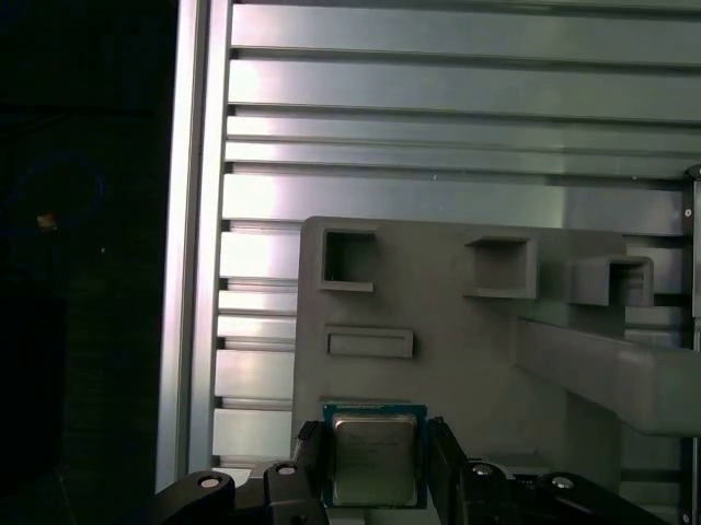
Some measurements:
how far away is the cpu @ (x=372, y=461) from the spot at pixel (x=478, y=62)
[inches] approximately 11 in
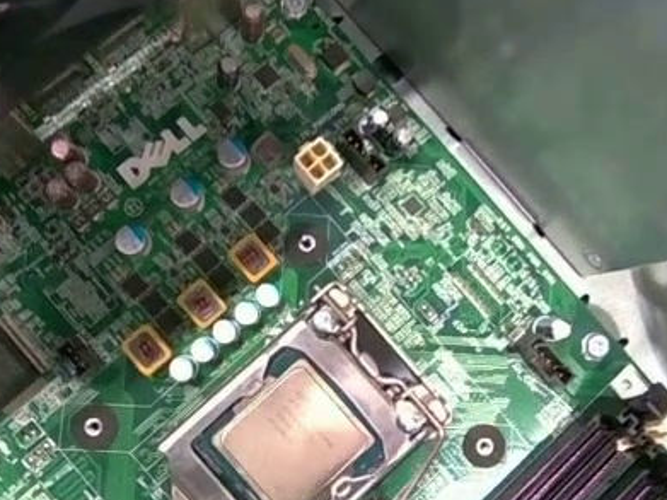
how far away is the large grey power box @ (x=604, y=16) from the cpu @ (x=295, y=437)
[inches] approximately 5 in
